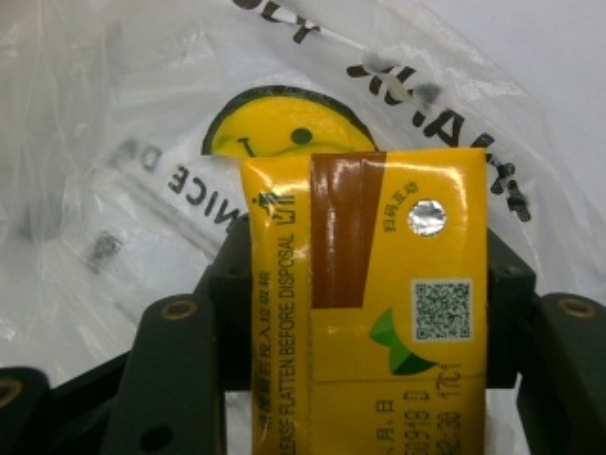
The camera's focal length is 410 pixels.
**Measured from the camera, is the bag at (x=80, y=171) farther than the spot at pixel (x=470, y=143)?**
Yes.

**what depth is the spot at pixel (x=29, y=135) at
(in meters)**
0.214 meters.

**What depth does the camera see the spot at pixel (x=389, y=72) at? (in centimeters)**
19.0 centimeters.

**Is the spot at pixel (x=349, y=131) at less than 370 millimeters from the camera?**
Yes.

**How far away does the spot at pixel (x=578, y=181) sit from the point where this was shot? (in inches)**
7.9 inches.

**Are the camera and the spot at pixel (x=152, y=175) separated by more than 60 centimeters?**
No.

